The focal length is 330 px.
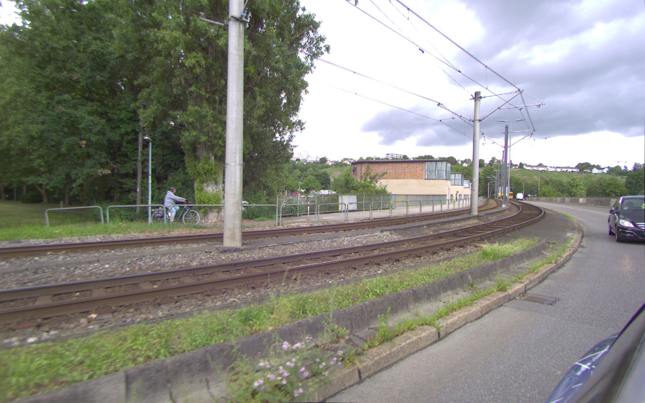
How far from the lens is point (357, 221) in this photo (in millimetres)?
15551

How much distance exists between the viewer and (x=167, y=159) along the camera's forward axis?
750 inches

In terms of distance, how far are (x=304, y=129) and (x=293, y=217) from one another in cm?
766

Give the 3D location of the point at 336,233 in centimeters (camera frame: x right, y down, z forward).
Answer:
(58, 107, 1046)

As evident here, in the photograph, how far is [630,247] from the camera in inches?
393

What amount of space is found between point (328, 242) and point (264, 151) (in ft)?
44.4

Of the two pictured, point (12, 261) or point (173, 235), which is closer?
point (12, 261)

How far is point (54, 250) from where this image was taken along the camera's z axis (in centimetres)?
733

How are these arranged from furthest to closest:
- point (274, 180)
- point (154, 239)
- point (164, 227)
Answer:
point (274, 180)
point (164, 227)
point (154, 239)

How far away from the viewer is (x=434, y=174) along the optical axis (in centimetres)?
4341

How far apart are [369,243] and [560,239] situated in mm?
6120

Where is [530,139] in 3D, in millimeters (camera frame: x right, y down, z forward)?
(21083, -5519, 33107)

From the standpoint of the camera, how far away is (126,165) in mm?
18094

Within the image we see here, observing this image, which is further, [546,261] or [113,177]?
[113,177]

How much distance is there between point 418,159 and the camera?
4409 cm

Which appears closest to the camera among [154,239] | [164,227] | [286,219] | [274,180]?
[154,239]

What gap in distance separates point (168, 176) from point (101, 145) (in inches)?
134

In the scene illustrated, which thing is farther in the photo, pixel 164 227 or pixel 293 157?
pixel 293 157

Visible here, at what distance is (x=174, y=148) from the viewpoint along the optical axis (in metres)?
19.5

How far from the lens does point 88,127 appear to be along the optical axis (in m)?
15.9

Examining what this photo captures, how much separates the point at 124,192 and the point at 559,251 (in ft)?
68.5

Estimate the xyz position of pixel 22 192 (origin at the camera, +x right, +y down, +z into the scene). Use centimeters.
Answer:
(-6831, -119, 7687)

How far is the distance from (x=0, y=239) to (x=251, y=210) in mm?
11008
